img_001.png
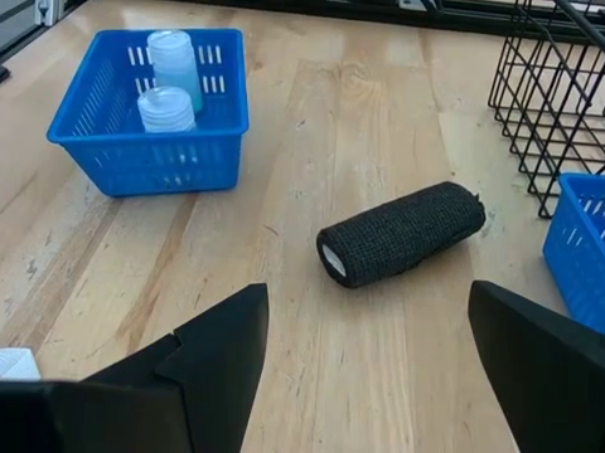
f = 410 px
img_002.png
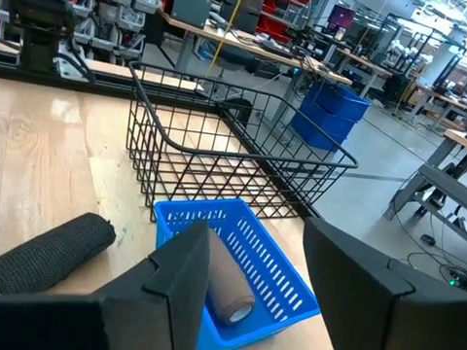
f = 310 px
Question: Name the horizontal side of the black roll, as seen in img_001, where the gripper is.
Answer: left

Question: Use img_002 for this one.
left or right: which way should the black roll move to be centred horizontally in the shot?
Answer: right

